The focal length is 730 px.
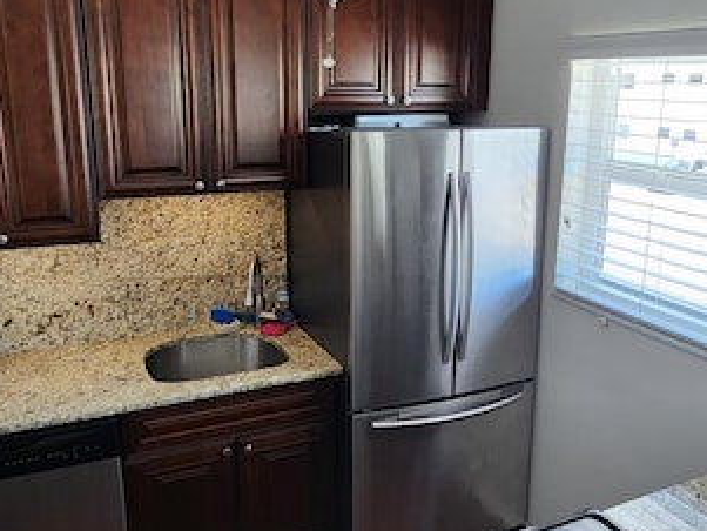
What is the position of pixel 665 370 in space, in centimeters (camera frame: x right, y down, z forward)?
(102, 34, 231)

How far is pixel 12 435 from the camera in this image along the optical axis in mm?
2282

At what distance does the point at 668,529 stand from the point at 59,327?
2244mm

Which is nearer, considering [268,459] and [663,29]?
[663,29]

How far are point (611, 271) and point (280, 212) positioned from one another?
137 centimetres

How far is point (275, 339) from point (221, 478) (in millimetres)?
581

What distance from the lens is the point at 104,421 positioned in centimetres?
239

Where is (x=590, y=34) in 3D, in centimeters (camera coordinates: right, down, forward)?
(81, -79, 244)

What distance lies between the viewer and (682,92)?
2.16 m

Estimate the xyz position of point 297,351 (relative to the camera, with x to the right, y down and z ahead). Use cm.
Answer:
(-21, 33, 283)

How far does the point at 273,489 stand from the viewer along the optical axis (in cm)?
274

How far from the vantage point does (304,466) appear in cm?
276

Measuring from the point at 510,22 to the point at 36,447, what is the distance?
88.5 inches

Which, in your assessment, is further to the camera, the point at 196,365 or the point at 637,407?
the point at 196,365

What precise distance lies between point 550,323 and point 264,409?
3.81ft

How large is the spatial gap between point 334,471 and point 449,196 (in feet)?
3.76

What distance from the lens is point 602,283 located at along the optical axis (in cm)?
260

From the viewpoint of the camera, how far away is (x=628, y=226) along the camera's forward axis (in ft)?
7.96

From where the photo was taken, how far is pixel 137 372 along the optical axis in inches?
104

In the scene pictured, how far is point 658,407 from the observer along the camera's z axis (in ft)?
7.72

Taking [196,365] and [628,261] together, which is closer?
[628,261]
